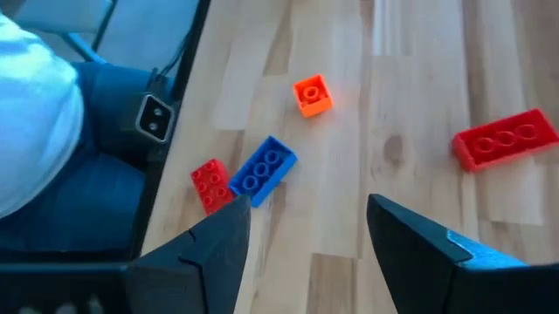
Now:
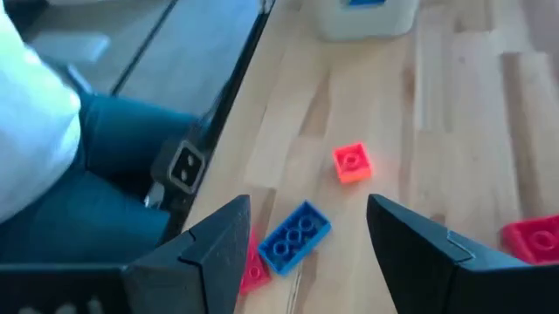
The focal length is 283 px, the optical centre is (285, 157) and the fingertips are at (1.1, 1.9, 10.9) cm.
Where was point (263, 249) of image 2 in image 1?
[234, 185]
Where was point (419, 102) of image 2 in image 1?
[378, 28]
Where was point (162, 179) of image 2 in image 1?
[132, 132]
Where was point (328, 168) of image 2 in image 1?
[292, 103]
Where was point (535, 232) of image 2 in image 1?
[478, 138]
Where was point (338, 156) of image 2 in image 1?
[298, 90]
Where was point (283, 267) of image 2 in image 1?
[254, 198]
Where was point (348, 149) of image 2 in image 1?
[307, 82]
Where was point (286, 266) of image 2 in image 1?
[256, 196]
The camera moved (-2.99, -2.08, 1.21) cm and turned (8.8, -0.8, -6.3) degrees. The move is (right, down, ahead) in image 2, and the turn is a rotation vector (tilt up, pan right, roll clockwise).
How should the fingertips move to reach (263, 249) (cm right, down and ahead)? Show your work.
Same point in image 1: (234, 185)
Lens distortion: small
Without the rotation = (234, 185) rotated by (-8.8, 0.8, 6.3) degrees = (232, 224)
Disparity in x = 232 - 263 = -31 px
Pixels from centre = 232 - 285 = -53 px
Depth = (focal length * move right - pixels from centre * move ahead) / disparity = (283 * (-2.99) - (-53) * 1.21) / (-31) = (-846.17 - (-64.13)) / (-31) = -782.04 / (-31) = 25.2 cm
Right of the camera = (x - centre x) * depth / focal length = (263 - 285) * 25.2 / 283 = -2.0 cm
Down from the camera = (y - centre y) * depth / focal length = (249 - 157) * 25.2 / 283 = 8.2 cm
Offset = (right, down, depth) - fingertips = (-2.0, 8.2, 25.2) - (1.1, 1.9, 10.9) = (-3.1, 6.3, 14.3) cm
Between the fingers? no
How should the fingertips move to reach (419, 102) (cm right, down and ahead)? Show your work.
Same point in image 1: (378, 28)
Lens distortion: small
Without the rotation = (378, 28) rotated by (-8.8, 0.8, 6.3) degrees = (388, 87)
Disparity in x = 388 - 419 = -31 px
Pixels from centre = 388 - 285 = 103 px
Depth = (focal length * move right - pixels from centre * move ahead) / disparity = (283 * (-2.99) - 103 * 1.21) / (-31) = (-846.17 - 124.63) / (-31) = -970.8 / (-31) = 31.3 cm
Right of the camera = (x - centre x) * depth / focal length = (419 - 285) * 31.3 / 283 = 14.8 cm
Down from the camera = (y - centre y) * depth / focal length = (102 - 157) * 31.3 / 283 = -6.1 cm
Offset = (right, down, depth) - fingertips = (14.8, -6.1, 31.3) - (1.1, 1.9, 10.9) = (13.7, -8.0, 20.4) cm
Between the fingers? no
